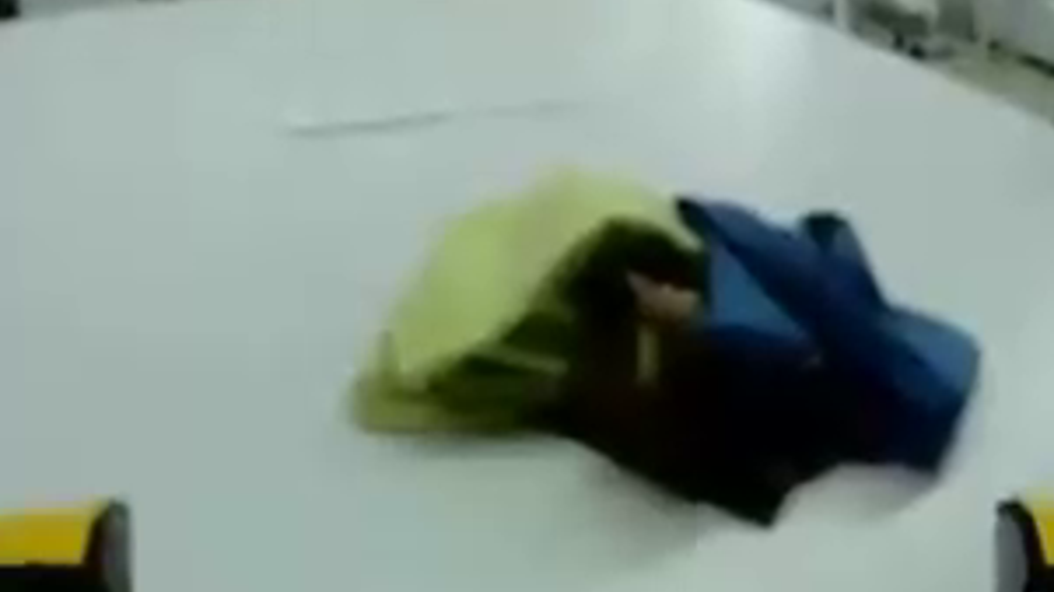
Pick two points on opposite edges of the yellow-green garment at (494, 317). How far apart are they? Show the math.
True size ≈ 13.5 cm
Endpoints: (385, 429), (625, 184)
Size in pixels = √((625 - 385)² + (429 - 184)²) = 343 px
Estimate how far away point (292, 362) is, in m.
0.30
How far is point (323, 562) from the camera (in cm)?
21.3
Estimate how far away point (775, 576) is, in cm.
21.7
